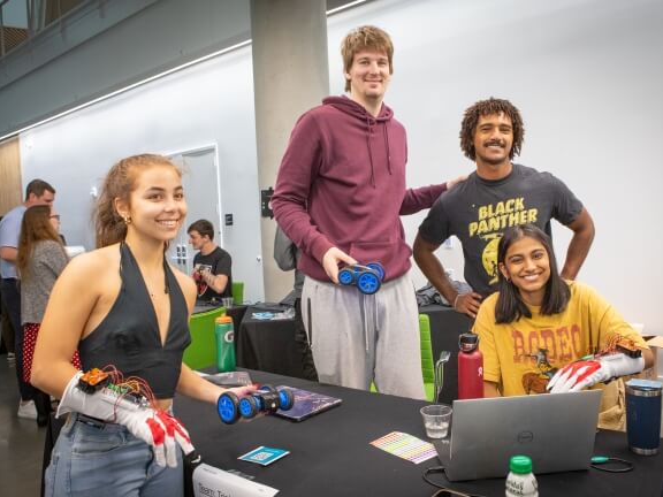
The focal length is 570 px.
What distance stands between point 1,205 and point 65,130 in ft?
10.1

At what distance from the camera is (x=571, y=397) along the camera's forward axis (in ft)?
3.85

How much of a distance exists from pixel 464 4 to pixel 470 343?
4068 millimetres

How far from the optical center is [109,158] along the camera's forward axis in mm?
9014

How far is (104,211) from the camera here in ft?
4.78

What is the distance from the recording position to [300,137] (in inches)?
76.0

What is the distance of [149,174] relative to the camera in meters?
1.39

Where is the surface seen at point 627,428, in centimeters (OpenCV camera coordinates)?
(68, 42, 132)

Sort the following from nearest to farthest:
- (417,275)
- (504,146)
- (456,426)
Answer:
(456,426) < (504,146) < (417,275)

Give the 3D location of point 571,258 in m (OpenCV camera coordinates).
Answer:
(0.95, 0.04, 2.27)

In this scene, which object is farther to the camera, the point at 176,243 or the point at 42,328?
the point at 176,243

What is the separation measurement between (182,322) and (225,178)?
5.76 metres

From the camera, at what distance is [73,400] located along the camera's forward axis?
47.1 inches

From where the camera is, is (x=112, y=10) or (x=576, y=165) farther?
(x=112, y=10)

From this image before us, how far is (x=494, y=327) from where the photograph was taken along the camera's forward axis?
189 centimetres

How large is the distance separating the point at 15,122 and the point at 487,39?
8.73 metres

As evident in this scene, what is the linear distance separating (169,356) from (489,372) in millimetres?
1026

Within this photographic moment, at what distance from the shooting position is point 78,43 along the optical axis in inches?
317

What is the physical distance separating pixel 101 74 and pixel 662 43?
6666 millimetres

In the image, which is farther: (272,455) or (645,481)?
(272,455)

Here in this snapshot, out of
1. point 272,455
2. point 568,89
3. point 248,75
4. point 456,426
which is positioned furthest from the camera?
point 248,75

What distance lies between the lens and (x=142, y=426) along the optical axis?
1180 millimetres

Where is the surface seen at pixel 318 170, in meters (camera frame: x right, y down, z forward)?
(-0.05, -0.27, 1.97)
